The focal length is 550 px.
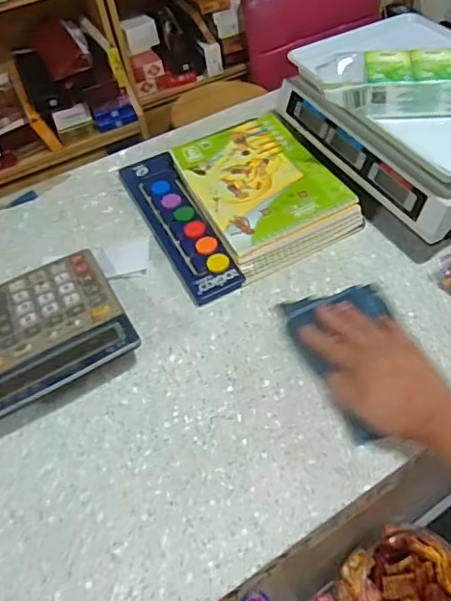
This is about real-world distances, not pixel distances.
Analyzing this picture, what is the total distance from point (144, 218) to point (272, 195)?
17.5 cm

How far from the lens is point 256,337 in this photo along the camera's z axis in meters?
0.59

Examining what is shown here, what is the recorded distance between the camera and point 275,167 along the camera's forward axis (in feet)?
2.35

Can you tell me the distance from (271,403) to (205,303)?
14.3cm

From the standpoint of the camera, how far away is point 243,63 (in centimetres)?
162.1

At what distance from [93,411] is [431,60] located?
0.53m

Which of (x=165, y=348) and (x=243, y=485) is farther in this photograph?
(x=165, y=348)

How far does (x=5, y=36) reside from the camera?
150.8 centimetres

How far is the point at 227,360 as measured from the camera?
582 millimetres

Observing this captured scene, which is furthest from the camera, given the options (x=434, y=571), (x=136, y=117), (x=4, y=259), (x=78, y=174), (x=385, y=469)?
(x=136, y=117)

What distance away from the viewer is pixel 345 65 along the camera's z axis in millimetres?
601

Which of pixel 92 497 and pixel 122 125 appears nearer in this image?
pixel 92 497

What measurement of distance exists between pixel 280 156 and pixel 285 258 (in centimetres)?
17.0

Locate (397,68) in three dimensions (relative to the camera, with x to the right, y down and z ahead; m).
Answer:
(0.200, -0.269, 0.595)

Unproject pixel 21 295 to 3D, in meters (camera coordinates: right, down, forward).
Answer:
(-0.233, -0.009, 0.657)

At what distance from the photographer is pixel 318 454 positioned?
0.51 meters

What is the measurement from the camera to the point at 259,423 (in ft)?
1.76

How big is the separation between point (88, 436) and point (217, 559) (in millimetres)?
168

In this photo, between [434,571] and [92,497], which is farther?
[434,571]

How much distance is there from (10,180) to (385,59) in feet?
3.65

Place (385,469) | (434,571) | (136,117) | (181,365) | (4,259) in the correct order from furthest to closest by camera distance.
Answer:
(136,117), (4,259), (434,571), (181,365), (385,469)

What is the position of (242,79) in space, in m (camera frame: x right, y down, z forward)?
(0.052, -0.700, 1.659)

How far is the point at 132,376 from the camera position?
1.934 feet
